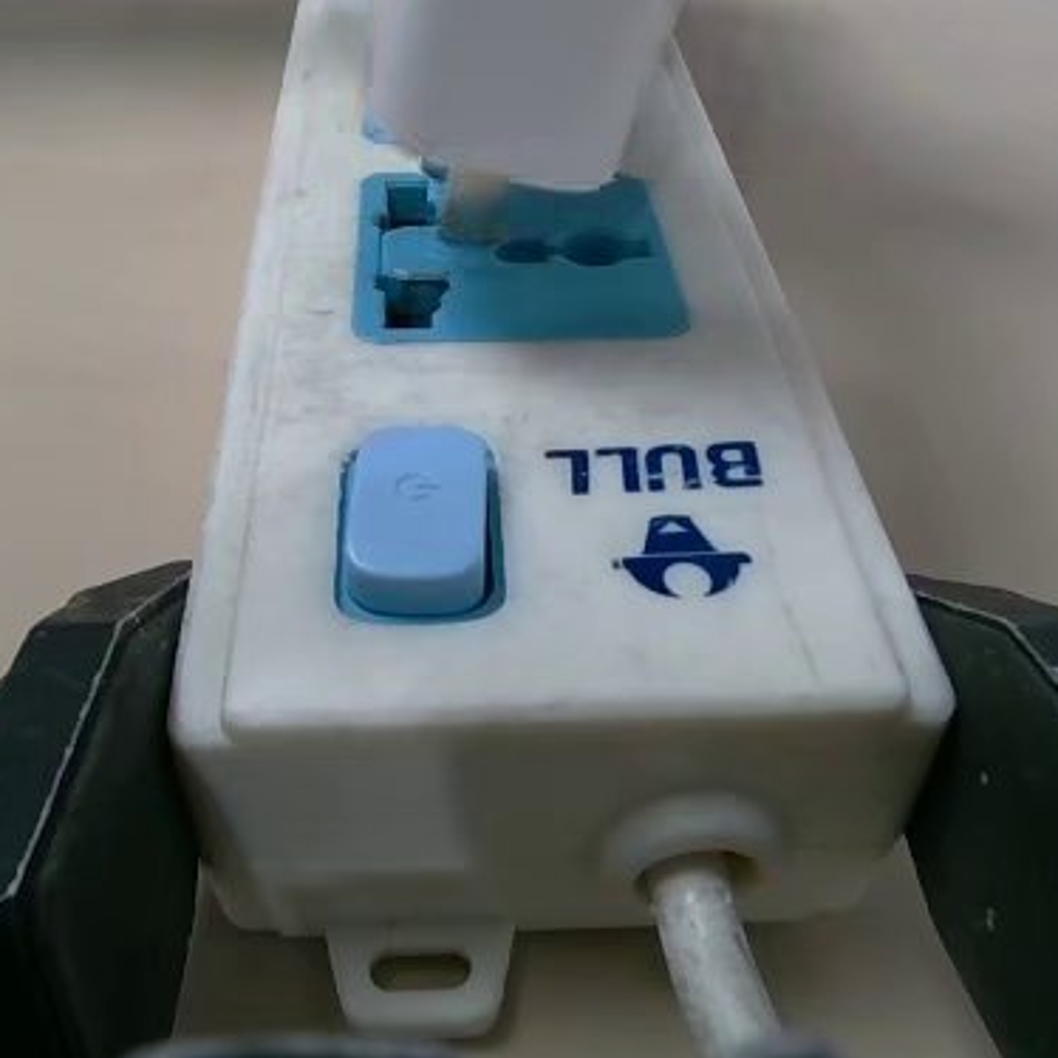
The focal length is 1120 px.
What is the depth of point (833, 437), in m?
0.09
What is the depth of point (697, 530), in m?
0.09
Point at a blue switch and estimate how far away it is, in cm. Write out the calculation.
Pixel: (417, 487)
Edge pixels: (343, 523), (490, 523)
Size in the image = 490 - 343 = 147 px
Actual size ≈ 1.1 cm
Depth = focal length · actual size / size in the image = 1120 · 1.1 / 147 = 8.4 cm
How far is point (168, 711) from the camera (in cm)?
7.7
